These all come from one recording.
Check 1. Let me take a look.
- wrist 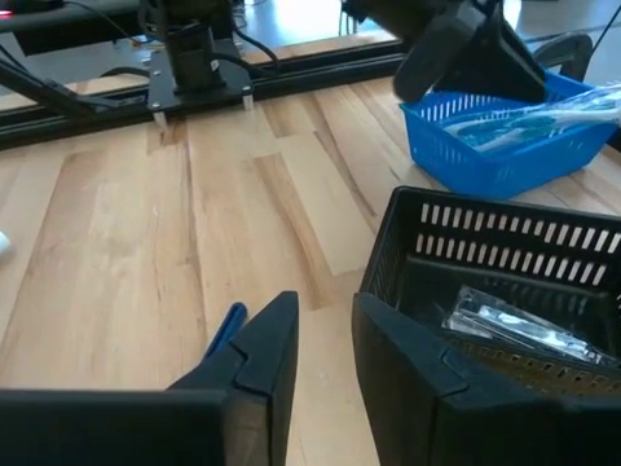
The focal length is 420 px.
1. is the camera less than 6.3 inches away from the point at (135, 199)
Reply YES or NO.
NO
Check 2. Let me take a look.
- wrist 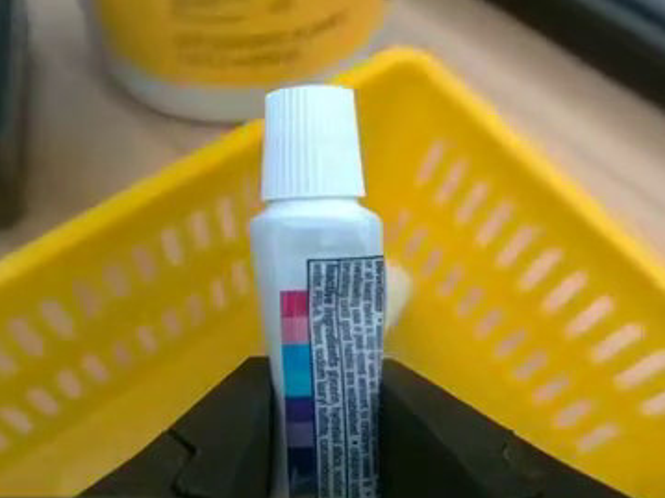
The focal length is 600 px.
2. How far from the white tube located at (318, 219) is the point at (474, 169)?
2.3 inches
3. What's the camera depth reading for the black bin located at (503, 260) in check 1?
11.2 inches
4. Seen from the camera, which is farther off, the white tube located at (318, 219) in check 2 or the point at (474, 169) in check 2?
The point at (474, 169) in check 2
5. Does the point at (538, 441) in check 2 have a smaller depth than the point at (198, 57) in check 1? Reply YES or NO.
YES
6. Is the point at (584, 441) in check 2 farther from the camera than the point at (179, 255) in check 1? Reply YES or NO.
NO
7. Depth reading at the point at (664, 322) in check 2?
4.7 inches
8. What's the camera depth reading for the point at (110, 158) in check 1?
17.5 inches
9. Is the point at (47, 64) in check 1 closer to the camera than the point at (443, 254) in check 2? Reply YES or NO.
NO
